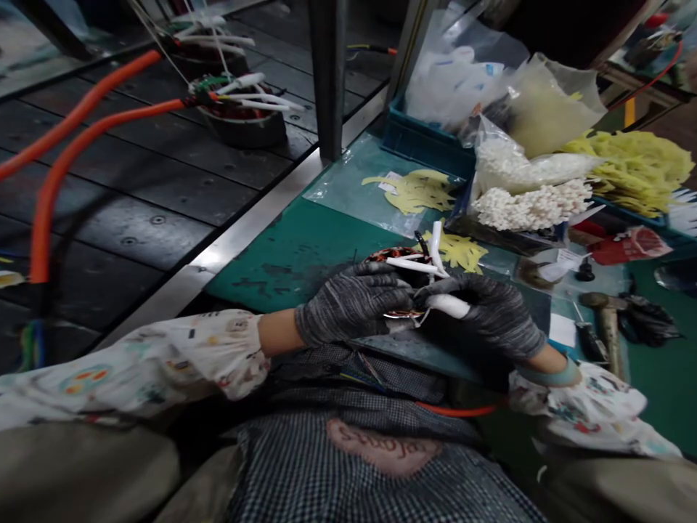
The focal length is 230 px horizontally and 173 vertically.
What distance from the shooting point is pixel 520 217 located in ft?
0.882

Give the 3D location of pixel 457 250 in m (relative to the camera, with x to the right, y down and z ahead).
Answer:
(0.190, -0.025, 0.370)

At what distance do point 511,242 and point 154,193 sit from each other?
57.6 centimetres

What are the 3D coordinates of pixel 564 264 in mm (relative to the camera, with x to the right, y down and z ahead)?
(364, 7, 332)

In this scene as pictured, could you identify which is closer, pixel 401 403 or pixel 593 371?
pixel 593 371

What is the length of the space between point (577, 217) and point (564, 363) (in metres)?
0.374

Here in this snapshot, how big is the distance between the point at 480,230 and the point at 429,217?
0.095m

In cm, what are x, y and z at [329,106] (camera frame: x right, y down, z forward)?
(-2.3, -27.7, 31.6)

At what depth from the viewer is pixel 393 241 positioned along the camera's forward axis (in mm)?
370

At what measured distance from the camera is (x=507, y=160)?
10.13 inches

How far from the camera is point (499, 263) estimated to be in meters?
0.375

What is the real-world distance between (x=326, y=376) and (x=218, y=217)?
15.54 inches

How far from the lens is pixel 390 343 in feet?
1.019

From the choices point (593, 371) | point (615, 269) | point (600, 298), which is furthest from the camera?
point (615, 269)

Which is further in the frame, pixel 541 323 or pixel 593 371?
pixel 541 323

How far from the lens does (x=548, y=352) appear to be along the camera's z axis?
0.199 m

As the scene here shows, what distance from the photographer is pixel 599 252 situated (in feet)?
1.302

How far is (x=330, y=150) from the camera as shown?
0.394 m

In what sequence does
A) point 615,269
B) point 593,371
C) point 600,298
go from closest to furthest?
point 593,371, point 600,298, point 615,269

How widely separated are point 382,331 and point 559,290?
36.5cm

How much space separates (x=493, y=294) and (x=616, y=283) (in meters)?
0.442

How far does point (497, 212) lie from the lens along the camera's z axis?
0.270m
